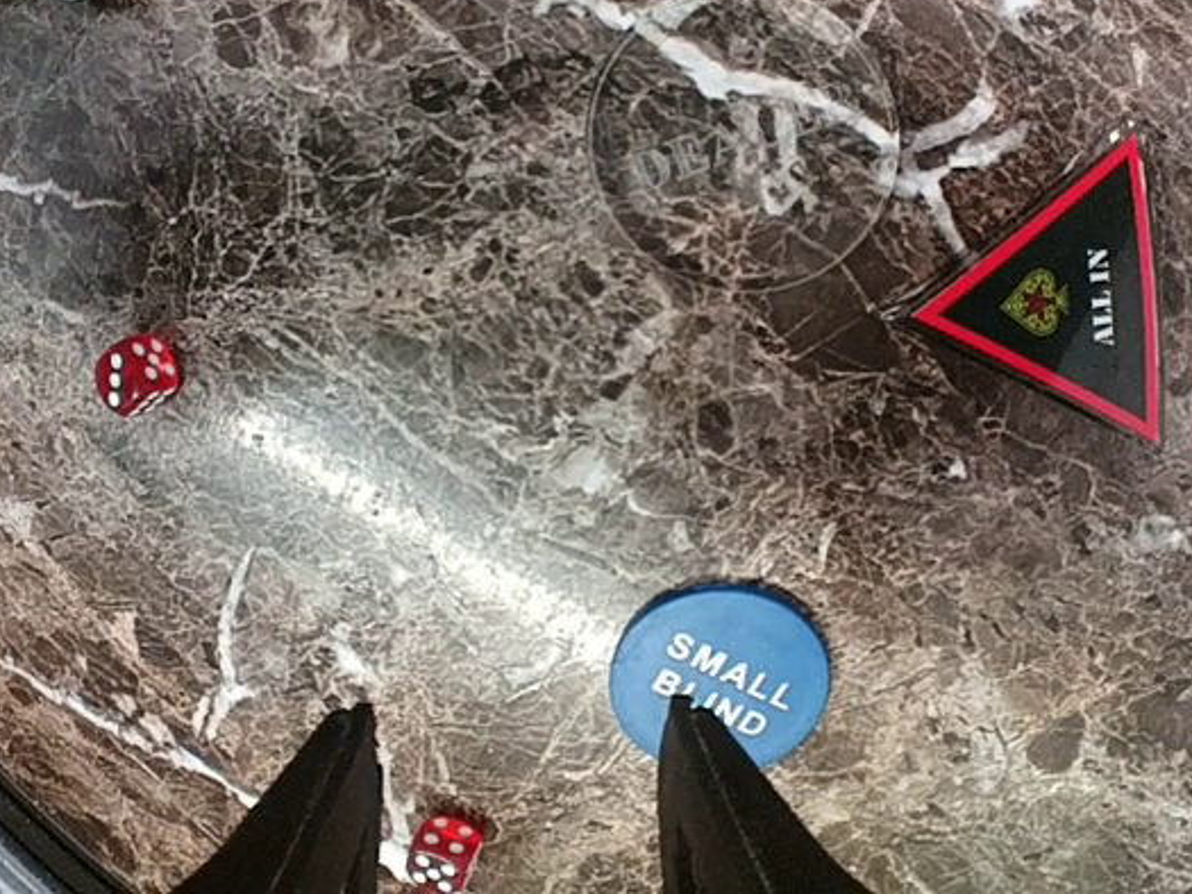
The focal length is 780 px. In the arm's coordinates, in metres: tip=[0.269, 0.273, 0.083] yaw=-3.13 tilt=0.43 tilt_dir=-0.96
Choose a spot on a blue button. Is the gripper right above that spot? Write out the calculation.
Blue button: pixel (732, 645)
Where the gripper would land: (605, 563)
Gap right in the picture ~ 0.029 m
Gap up in the picture ~ -0.015 m
Picture right, in the arm's axes = (cos(yaw), sin(yaw)) = (cos(-3.13), sin(-3.13)) = (-1.000, -0.012)
Picture up, in the arm's axes = (-sin(yaw), cos(yaw)) = (0.012, -1.000)
Move = gap right * picture right + gap up * picture up = 0.029 * (-1.000, -0.012) + (-0.015) * (0.012, -1.000) = (-0.029, 0.015) m
Goal = tip + move = (0.269, 0.273) + (-0.029, 0.015) = (0.240, 0.288) m
Distance to move = sqrt((-0.029)**2 + 0.015**2) = 0.033 m
Lined up (within 0.02 m)? 0.033 >= 0.02, so no
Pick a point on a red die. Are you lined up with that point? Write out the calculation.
Red die: pixel (137, 373)
Where the gripper would land: (605, 563)
Gap right in the picture ~ -0.113 m
Gap up in the picture ~ 0.040 m
Picture right, in the arm's axes = (cos(yaw), sin(yaw)) = (cos(-3.13), sin(-3.13)) = (-1.000, -0.012)
Picture up, in the arm's axes = (-sin(yaw), cos(yaw)) = (0.012, -1.000)
Move = gap right * picture right + gap up * picture up = -0.113 * (-1.000, -0.012) + 0.040 * (0.012, -1.000) = (0.113, -0.039) m
Goal = tip + move = (0.269, 0.273) + (0.113, -0.039) = (0.382, 0.234) m
Distance to move = sqrt(0.113**2 + (-0.039)**2) = 0.120 m
Lined up (within 0.02 m)? 0.120 >= 0.02, so no
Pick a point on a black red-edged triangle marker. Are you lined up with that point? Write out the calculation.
Black red-edged triangle marker: pixel (1054, 305)
Where the gripper would land: (605, 563)
Gap right in the picture ~ 0.089 m
Gap up in the picture ~ 0.057 m
Picture right, in the arm's axes = (cos(yaw), sin(yaw)) = (cos(-3.13), sin(-3.13)) = (-1.000, -0.012)
Picture up, in the arm's axes = (-sin(yaw), cos(yaw)) = (0.012, -1.000)
Move = gap right * picture right + gap up * picture up = 0.089 * (-1.000, -0.012) + 0.057 * (0.012, -1.000) = (-0.088, -0.058) m
Goal = tip + move = (0.269, 0.273) + (-0.088, -0.058) = (0.181, 0.215) m
Distance to move = sqrt((-0.088)**2 + (-0.058)**2) = 0.105 m
Lined up (within 0.02 m)? 0.105 >= 0.02, so no
